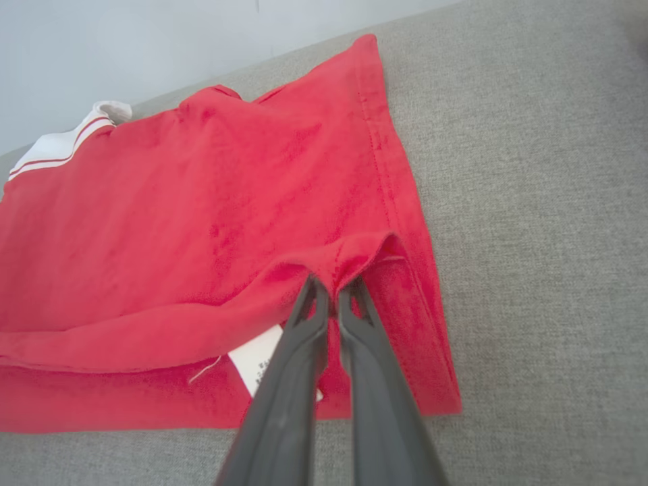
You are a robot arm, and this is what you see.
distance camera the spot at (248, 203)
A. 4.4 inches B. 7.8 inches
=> B. 7.8 inches
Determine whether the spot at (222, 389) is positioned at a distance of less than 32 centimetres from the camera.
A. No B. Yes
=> B. Yes
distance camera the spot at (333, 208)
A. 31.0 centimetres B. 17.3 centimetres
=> B. 17.3 centimetres
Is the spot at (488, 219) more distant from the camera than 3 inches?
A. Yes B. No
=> A. Yes
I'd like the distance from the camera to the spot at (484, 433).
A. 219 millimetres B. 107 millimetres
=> B. 107 millimetres
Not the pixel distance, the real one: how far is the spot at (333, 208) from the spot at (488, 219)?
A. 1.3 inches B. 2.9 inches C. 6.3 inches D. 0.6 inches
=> B. 2.9 inches
